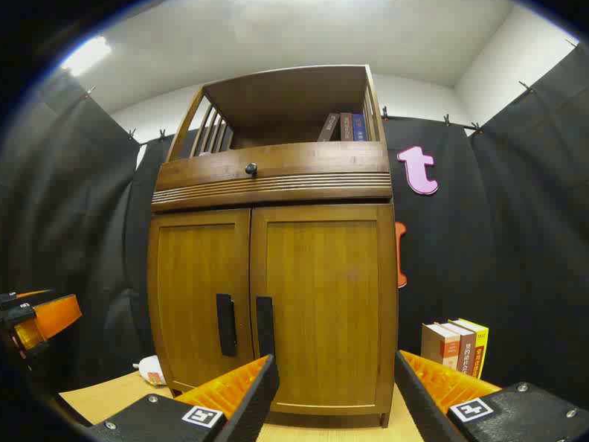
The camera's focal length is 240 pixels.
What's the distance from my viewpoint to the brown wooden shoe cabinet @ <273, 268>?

The depth is 45.8 cm.

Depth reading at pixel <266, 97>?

That's 79.8 cm.

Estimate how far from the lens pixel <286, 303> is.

It's about 43.4 cm away.

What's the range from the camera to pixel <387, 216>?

Around 43.4 cm.

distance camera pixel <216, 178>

It's 52.4 cm away.

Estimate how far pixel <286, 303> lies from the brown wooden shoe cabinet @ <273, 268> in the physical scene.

Close to 8.2 cm.

